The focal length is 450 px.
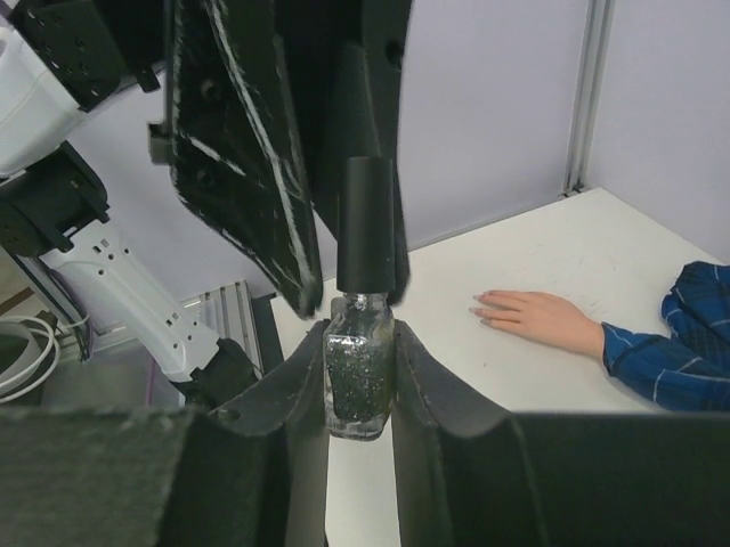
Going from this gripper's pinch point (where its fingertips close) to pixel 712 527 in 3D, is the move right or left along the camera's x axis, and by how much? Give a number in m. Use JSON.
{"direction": "right", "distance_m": 0.024}

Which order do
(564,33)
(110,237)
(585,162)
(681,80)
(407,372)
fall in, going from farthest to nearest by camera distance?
(585,162) → (564,33) → (681,80) → (110,237) → (407,372)

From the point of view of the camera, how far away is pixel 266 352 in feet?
2.369

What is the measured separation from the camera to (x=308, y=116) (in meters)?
0.146

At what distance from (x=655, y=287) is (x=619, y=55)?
0.397m

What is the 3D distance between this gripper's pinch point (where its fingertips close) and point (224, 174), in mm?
72

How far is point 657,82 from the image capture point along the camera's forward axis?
0.695 m

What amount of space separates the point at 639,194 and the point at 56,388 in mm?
1071

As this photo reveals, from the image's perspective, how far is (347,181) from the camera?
11.7 centimetres

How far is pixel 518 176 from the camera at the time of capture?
3.012ft

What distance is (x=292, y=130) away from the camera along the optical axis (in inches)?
4.90

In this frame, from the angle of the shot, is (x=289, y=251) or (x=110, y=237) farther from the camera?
(x=110, y=237)

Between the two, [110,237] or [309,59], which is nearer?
[309,59]

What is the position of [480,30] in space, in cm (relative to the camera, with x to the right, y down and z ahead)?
(18.4, -40.0, 71.0)

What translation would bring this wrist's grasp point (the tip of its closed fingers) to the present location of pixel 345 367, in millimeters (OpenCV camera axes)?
(-4, 4, -39)

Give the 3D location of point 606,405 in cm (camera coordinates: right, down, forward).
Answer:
(30.1, 15.8, 55.3)

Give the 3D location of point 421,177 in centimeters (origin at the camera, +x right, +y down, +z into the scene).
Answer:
(10.5, -19.4, 84.7)

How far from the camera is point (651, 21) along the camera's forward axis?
2.201 feet

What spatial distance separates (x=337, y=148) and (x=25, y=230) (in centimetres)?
37.8

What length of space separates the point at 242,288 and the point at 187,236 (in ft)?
0.462

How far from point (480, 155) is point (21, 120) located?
73.1cm

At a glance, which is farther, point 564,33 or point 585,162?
point 585,162

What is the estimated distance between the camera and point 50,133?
0.314 m

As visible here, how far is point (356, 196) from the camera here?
0.378 feet

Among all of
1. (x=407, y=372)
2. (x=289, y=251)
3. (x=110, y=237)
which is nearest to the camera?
(x=407, y=372)

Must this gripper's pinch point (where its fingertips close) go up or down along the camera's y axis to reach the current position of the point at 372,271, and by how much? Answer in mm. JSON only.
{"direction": "up", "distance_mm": 19}

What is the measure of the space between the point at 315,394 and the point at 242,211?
82 mm
